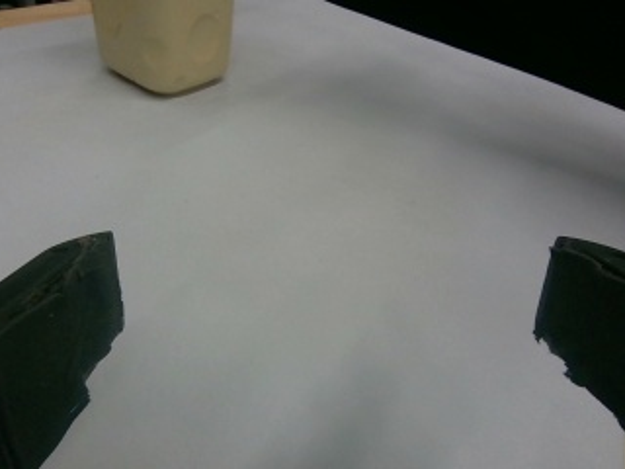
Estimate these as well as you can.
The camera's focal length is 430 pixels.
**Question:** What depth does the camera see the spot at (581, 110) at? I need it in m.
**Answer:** Estimated at 0.466 metres.

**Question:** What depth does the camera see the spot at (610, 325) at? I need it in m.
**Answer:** Estimated at 0.074 metres.

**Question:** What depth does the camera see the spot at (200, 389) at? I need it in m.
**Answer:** Estimated at 0.159 metres.

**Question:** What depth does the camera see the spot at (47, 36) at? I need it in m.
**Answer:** Estimated at 0.354 metres.

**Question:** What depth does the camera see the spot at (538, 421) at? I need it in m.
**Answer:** Estimated at 0.181 metres.

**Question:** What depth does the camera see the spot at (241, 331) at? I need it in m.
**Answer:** Estimated at 0.182 metres.

